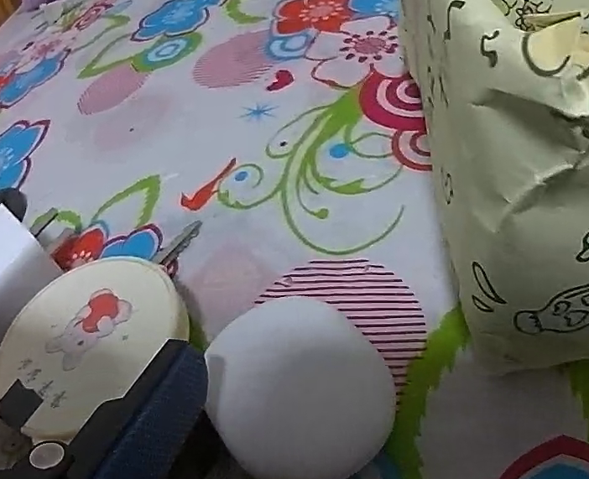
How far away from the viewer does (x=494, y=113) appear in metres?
0.07

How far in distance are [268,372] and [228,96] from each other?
0.17m

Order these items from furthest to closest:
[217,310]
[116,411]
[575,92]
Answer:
[217,310], [116,411], [575,92]

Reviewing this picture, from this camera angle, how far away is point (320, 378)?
12.2 cm

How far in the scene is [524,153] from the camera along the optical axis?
2.59 inches

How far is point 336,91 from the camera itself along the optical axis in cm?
23.9

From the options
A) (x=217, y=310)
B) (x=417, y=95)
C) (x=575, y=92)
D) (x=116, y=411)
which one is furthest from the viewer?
(x=417, y=95)

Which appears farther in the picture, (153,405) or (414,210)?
(414,210)

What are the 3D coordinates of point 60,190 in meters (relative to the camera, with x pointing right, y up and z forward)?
(-0.123, 0.023, 0.249)

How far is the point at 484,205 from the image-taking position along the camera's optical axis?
3.15 inches

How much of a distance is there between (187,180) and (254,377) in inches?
4.68

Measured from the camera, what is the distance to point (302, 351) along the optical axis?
0.413ft

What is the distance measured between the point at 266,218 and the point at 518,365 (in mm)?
108

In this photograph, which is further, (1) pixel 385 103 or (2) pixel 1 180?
(2) pixel 1 180

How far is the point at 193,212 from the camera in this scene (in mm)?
208

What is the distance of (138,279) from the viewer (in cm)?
16.6

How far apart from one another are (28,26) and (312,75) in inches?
17.08

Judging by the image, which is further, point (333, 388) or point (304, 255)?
point (304, 255)

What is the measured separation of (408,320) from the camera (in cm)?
15.0

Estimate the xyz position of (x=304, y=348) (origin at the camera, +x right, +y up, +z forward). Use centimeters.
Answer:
(0.2, -2.7, 12.6)

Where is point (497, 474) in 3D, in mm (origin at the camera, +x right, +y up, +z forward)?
(48, -60, 113)

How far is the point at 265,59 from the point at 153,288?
166mm

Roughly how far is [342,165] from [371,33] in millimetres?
110
